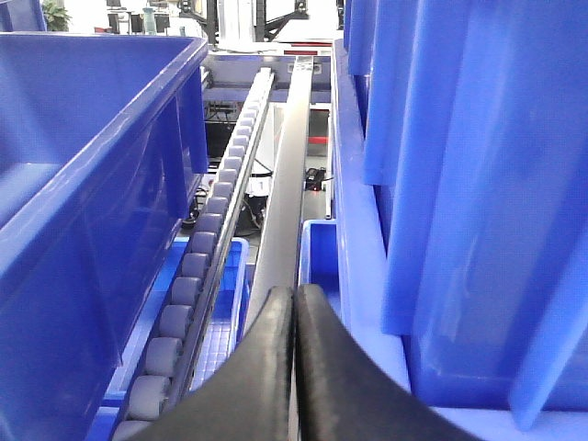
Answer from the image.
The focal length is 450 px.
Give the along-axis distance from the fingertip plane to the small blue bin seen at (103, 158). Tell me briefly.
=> Something like 0.166 m.
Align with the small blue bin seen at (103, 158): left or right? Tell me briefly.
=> My answer: left.
